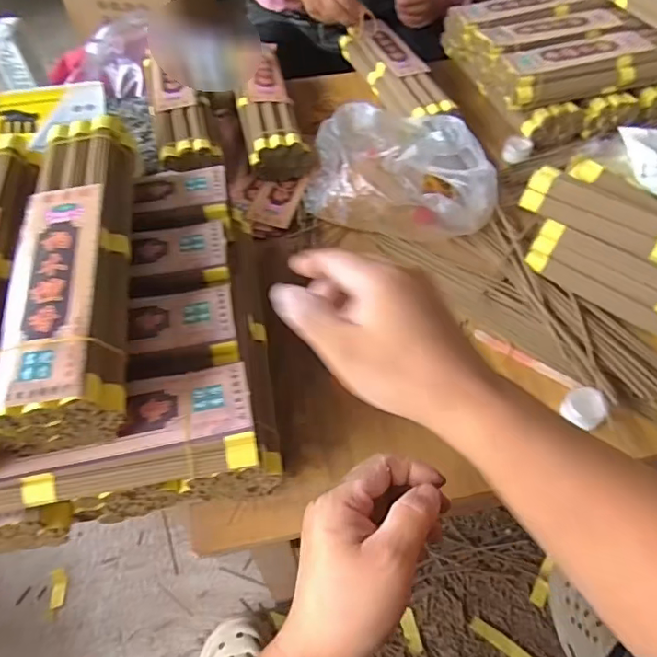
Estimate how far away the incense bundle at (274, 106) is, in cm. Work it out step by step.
Endpoints: (263, 45), (310, 172)
Real size ≈ 20.5 cm
Size in the image = √((310 - 263)² + (172 - 45)²) = 135 px
Focal length ≈ 530 px
Depth = focal length · real size / size in the image = 530 · 20.5 / 135 = 80.5 cm
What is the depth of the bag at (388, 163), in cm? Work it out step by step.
Endpoints: (304, 193), (498, 193)
Real size ≈ 25.0 cm
Size in the image = 498 - 304 = 194 px
Depth = focal length · real size / size in the image = 530 · 25.0 / 194 = 68.3 cm
